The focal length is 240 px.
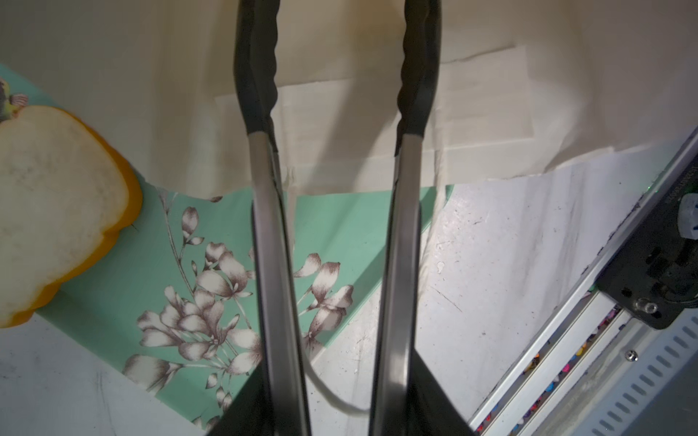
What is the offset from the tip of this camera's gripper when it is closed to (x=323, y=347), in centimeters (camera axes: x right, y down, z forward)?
(-1.5, 5.2, 10.9)

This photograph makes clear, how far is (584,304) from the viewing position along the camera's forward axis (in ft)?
0.723

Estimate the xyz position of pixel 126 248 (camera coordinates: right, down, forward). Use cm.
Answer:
(-18.0, 2.6, 20.5)

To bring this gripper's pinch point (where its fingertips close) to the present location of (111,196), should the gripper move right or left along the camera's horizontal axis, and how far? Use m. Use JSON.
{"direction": "left", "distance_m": 0.171}

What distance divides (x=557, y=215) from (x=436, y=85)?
0.204 m

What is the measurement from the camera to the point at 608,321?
0.224 m

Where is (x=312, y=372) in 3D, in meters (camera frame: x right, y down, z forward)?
(-0.028, 0.136, 0.227)

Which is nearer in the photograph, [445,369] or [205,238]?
[205,238]

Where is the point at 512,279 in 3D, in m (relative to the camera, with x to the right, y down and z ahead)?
(0.149, 0.053, 0.215)

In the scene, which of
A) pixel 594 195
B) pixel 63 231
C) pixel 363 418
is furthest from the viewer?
pixel 363 418

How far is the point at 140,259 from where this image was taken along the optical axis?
0.676 ft

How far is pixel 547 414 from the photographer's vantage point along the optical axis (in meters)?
0.239

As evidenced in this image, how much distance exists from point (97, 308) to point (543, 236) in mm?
390

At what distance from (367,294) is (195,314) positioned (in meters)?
0.150

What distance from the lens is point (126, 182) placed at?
0.184 meters

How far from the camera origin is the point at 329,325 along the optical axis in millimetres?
208

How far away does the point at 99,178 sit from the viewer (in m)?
0.181

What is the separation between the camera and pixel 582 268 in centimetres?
21.4

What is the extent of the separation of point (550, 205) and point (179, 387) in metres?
0.355

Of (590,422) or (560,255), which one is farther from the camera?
(590,422)

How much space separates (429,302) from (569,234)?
13.0 cm

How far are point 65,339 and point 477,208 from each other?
1.251ft

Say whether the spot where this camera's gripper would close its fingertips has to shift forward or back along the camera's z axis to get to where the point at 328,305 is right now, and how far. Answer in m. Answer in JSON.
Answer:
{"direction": "forward", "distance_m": 0.120}

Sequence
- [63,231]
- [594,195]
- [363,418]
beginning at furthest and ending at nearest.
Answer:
[363,418] > [594,195] > [63,231]

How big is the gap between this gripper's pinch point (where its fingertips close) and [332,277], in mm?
116

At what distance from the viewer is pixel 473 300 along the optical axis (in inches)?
8.57
